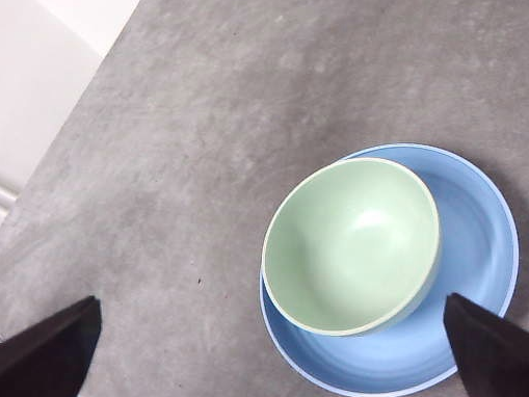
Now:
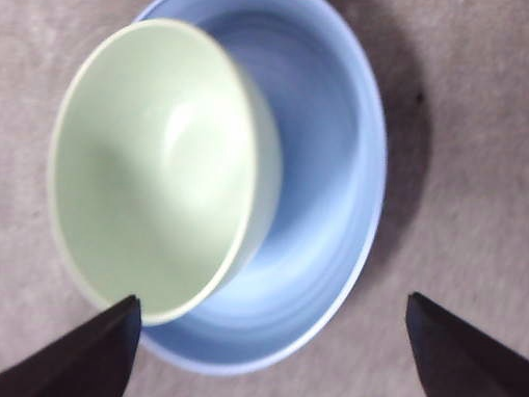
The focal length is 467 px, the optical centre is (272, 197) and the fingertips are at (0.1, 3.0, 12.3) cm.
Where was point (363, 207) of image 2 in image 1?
[495, 293]
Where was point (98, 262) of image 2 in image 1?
[285, 300]
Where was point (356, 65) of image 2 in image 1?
[496, 207]
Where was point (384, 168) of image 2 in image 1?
[516, 270]
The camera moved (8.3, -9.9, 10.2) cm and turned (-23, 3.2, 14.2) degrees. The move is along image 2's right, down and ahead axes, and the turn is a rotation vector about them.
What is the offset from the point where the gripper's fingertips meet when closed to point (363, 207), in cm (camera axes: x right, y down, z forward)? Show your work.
Match in image 1: (495, 293)
Lens distortion: small
Without the rotation = (495, 293) rotated by (23, -3.2, -14.2) degrees = (461, 50)
Disparity in y = 50 − 207 = -157 px
Pixels from centre = 50 − 197 = -147 px
Depth = (focal length × move down − pixels from centre × move ahead) ÷ disparity = (467 × (-9.9) − (-147) × 10.2) ÷ (-157) = (-4623.3 − (-1499.4)) ÷ (-157) = -3123.9 ÷ (-157) = 19.9 cm
Right of the camera = (x − centre x) × depth ÷ focal length = (363 − 272) × 19.9 ÷ 467 = 3.9 cm
Down from the camera = (y − centre y) × depth ÷ focal length = (207 − 197) × 19.9 ÷ 467 = 0.4 cm
From the fingertips = (right, down, depth) − fingertips = (3.9, 0.4, 19.9) − (0.1, 3.0, 12.3) = (3.8, -2.6, 7.6) cm
Between the fingers? no
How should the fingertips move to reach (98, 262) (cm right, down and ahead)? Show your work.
Match in image 1: (285, 300)
Lens distortion: small
Without the rotation = (285, 300) rotated by (23, -3.2, -14.2) degrees = (260, 109)
Disparity in x = 260 − 98 = 162 px
Pixels from centre = 260 − 272 = -12 px
Depth = (focal length × move right − pixels from centre × move ahead) ÷ disparity = (467 × 8.3 − (-12) × 10.2) ÷ 162 = (3876.1 − (-122.4)) ÷ 162 = 3998.5 ÷ 162 = 24.7 cm
Right of the camera = (x − centre x) × depth ÷ focal length = (98 − 272) × 24.7 ÷ 467 = -9.2 cm
Down from the camera = (y − centre y) × depth ÷ focal length = (262 − 197) × 24.7 ÷ 467 = 3.4 cm
From the fingertips = (right, down, depth) − fingertips = (-9.2, 3.4, 24.7) − (0.1, 3.0, 12.3) = (-9.3, 0.4, 12.4) cm
Between the fingers? no
